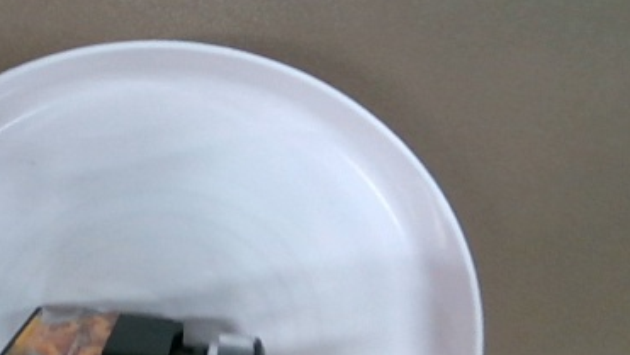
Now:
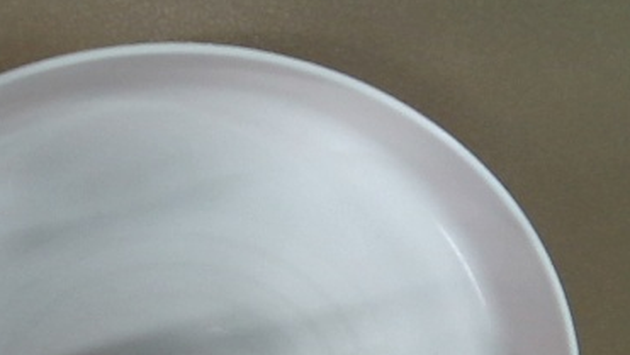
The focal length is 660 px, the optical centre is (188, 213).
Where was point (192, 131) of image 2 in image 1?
[187, 109]
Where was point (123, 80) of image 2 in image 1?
[135, 67]
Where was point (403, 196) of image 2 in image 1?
[351, 171]
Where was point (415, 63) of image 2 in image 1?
[368, 67]
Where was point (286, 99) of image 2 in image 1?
[260, 89]
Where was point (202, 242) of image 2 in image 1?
[191, 197]
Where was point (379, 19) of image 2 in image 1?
[340, 30]
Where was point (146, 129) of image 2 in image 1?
[152, 106]
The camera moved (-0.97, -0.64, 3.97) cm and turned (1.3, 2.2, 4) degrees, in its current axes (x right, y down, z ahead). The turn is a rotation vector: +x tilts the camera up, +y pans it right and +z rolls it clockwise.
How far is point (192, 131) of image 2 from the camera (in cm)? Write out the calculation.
In image 1: (187, 109)
Lens distortion: small
With the camera's turn undone = (187, 109) rotated by (-1.3, -2.2, -4) degrees = (155, 125)
Shift in x = 155 - 192 = -37 px
Pixels from centre = 155 - 188 = -33 px
Depth = (focal length · move right - pixels from centre · move ahead) / shift = (660 · (-0.97) - (-33) · 3.97) / (-37) = (-640.2 - (-131.01)) / (-37) = -509.19 / (-37) = 13.8 cm
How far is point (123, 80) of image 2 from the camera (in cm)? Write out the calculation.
In image 1: (135, 67)
Lens distortion: small
With the camera's turn undone = (135, 67) rotated by (-1.3, -2.2, -4) degrees = (100, 87)
Shift in x = 100 - 123 = -23 px
Pixels from centre = 100 - 188 = -88 px
Depth = (focal length · move right - pixels from centre · move ahead) / shift = (660 · (-0.97) - (-88) · 3.97) / (-23) = (-640.2 - (-349.36)) / (-23) = -290.84 / (-23) = 12.6 cm
